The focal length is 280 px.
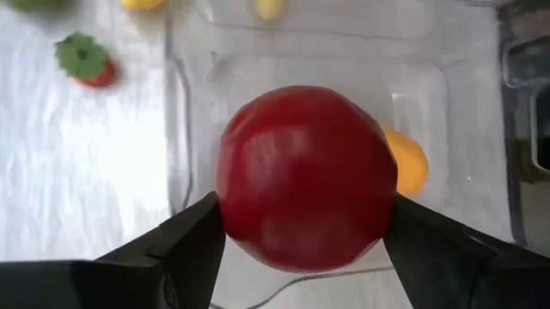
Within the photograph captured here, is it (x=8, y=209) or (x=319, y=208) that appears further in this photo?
(x=8, y=209)

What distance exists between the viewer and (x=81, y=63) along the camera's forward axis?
0.185 metres

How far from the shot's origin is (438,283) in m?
0.071

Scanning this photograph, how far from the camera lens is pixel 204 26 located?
0.227m

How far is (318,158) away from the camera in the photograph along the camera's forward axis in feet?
0.244

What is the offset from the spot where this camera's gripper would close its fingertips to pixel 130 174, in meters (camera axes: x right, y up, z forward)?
(-0.126, 0.006, 0.108)

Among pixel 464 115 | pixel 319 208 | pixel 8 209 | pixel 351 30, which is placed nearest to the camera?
pixel 319 208

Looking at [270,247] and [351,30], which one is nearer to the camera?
[270,247]

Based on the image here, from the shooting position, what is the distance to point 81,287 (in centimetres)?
3.8

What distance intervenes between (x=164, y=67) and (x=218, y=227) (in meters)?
0.177

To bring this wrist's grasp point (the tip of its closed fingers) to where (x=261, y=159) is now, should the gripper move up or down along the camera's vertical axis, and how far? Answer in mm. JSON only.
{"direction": "up", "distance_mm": 19}

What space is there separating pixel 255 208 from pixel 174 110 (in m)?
0.172

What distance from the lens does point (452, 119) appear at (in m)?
0.276

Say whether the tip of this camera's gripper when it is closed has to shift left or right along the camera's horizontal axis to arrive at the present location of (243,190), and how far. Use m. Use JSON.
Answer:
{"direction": "left", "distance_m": 0.020}

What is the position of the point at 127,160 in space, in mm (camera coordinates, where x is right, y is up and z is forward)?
(-118, -3, 217)

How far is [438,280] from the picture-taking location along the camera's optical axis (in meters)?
0.071

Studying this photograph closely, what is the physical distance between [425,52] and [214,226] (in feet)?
0.899

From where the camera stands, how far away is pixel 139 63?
8.57 inches

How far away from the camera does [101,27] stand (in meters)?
0.212

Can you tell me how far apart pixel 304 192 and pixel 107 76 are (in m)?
0.193

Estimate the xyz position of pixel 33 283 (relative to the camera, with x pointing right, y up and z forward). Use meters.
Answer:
(-0.032, -0.017, 0.036)

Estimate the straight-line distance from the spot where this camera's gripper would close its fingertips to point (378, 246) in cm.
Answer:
18.5

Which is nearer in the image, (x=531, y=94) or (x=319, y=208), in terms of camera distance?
(x=319, y=208)

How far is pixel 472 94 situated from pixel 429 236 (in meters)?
0.272

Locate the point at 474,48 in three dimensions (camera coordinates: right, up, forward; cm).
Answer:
(20.1, 11.1, 28.0)

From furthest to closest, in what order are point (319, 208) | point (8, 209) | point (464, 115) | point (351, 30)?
point (464, 115) → point (351, 30) → point (8, 209) → point (319, 208)

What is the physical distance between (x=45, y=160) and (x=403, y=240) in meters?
0.245
